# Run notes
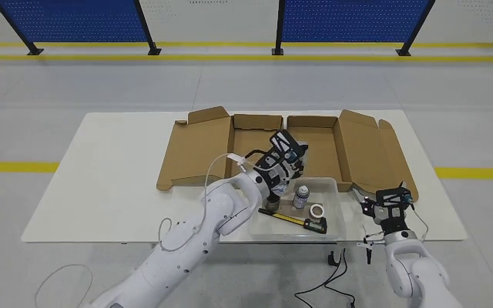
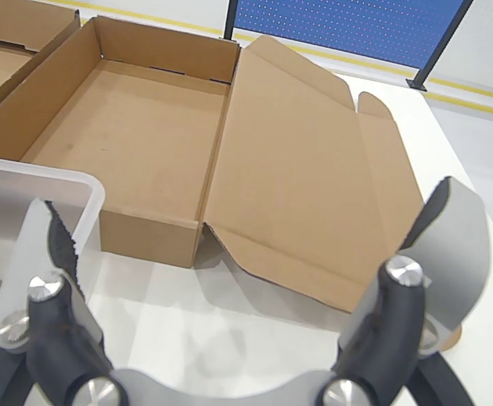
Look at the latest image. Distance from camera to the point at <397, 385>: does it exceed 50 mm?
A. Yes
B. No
A
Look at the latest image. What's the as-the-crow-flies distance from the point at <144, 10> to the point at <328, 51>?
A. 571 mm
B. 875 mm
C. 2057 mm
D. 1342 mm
D
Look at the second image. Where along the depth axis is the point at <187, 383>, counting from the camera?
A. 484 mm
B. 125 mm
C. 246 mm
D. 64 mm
C
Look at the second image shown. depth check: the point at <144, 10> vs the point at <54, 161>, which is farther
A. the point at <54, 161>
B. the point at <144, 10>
B
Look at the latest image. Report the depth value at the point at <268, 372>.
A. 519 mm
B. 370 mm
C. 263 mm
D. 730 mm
C
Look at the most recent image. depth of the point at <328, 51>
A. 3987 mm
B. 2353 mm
B
